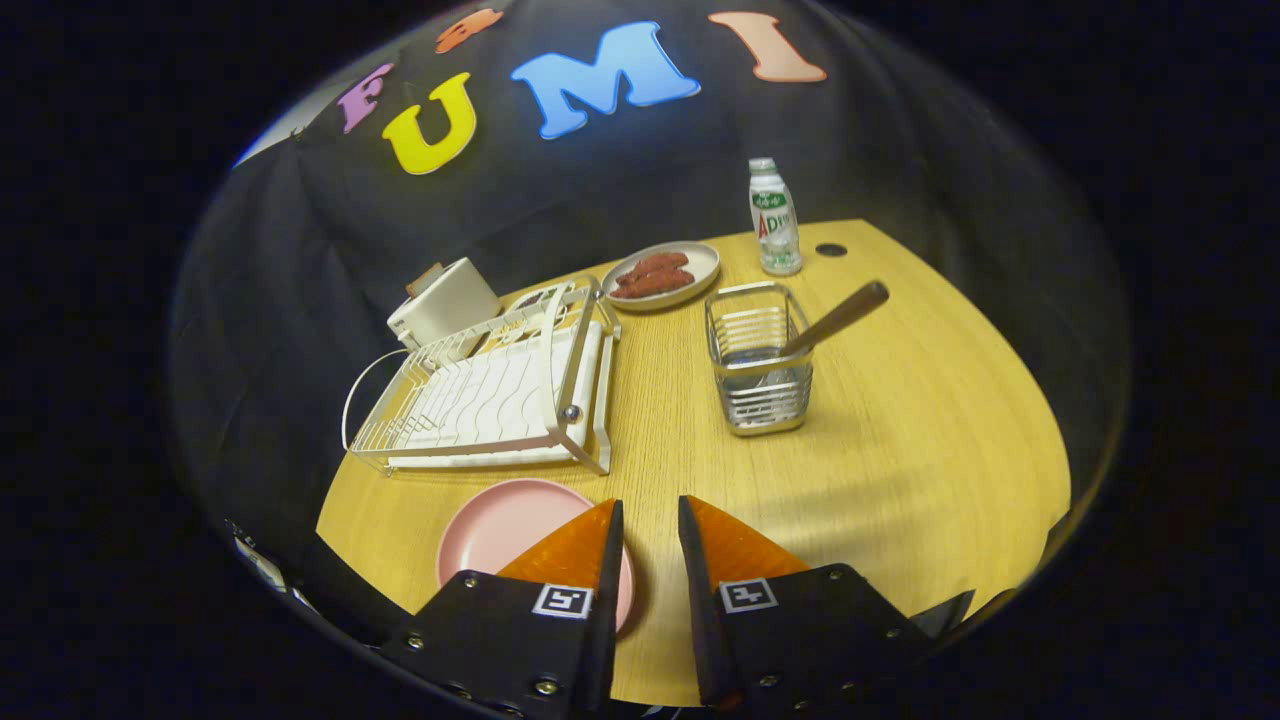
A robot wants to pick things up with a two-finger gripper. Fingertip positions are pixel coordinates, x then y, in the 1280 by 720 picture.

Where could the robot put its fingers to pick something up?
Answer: [[704, 369], [821, 343]]

